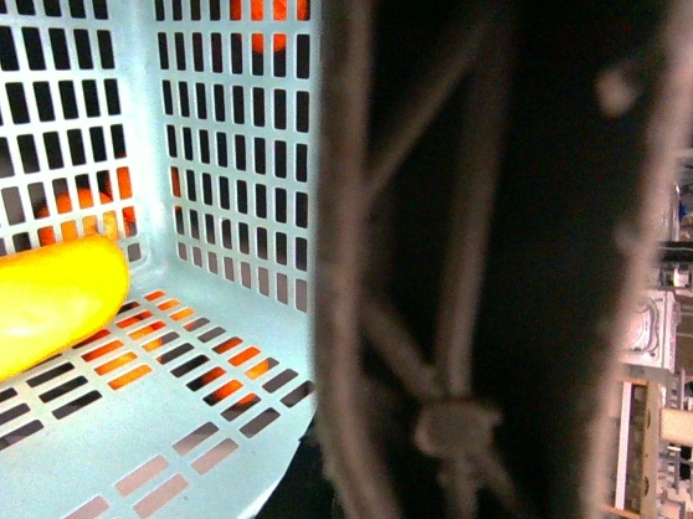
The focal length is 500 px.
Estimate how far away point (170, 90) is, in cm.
32.1
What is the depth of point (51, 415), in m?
0.248
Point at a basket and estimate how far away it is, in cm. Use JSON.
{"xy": [92, 76], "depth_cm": 27.9}
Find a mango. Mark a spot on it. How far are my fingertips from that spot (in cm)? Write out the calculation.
Where the fingertips would meet: pixel (374, 367), depth: about 10.2 cm
Mango: pixel (10, 312), depth: about 24.5 cm
Ahead = object depth - fingertip depth = 24.5 - 10.2 = 14.3 cm
Right of the fingertips: about -16.8 cm
Down from the fingertips: about 0.3 cm
Straight-line distance = sqrt(ahead^2 + right^2 + down^2) = sqrt(14.3^2 + (-16.8)^2 + 0.3^2) = 22.1 cm
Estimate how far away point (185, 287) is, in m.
0.334
